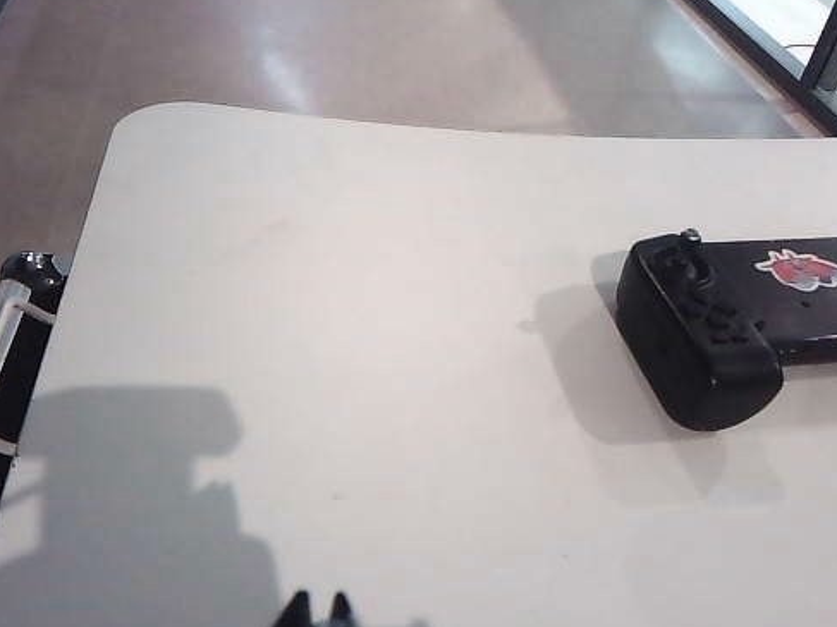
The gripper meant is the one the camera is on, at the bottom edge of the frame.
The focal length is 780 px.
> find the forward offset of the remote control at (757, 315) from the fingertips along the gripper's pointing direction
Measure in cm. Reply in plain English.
Approximately 27.6 cm.
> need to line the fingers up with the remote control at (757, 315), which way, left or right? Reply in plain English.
From what I can see, right.
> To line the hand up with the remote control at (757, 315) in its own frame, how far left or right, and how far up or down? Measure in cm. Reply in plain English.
Move 18.8 cm right and 11.2 cm down.
